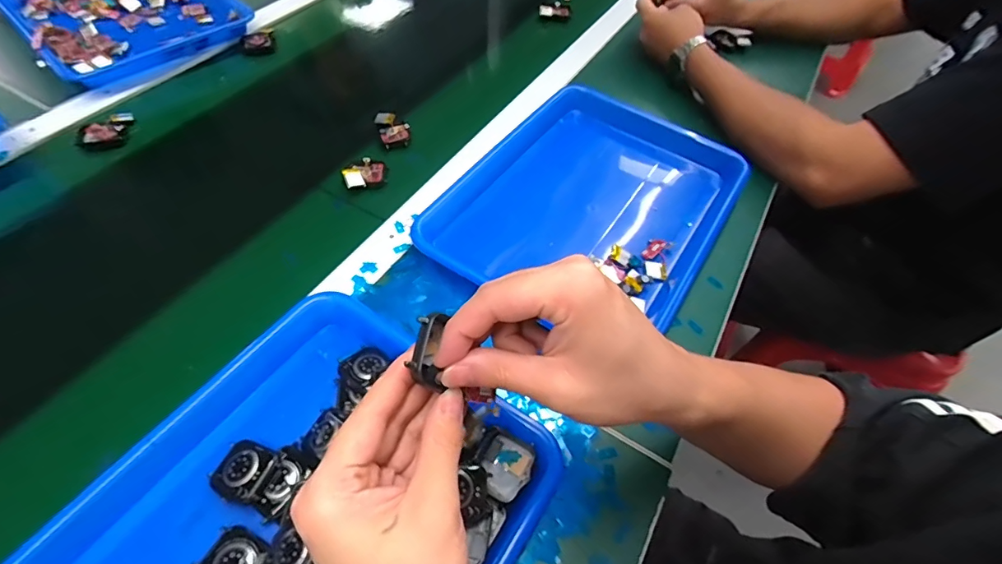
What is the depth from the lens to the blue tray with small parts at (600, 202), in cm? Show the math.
Opposite edges: (420, 213), (673, 319)
Actual span across the line of sight ≈ 29.4 cm
Apparent span = √((673 - 420)² + (319 - 213)²) = 274 px
Focal length ≈ 470 px
Depth = focal length × actual span / apparent span = 470 × 29.4 / 274 = 50.4 cm
